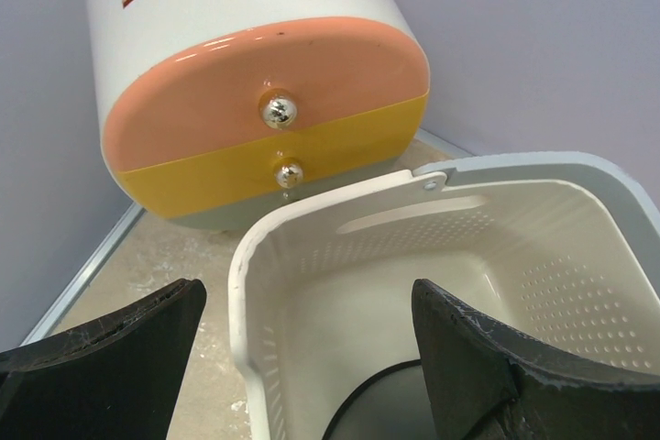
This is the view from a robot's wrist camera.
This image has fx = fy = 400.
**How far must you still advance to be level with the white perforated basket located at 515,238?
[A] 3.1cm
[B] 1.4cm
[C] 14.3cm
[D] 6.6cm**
C

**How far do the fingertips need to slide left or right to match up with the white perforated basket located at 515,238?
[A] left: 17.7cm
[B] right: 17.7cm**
B

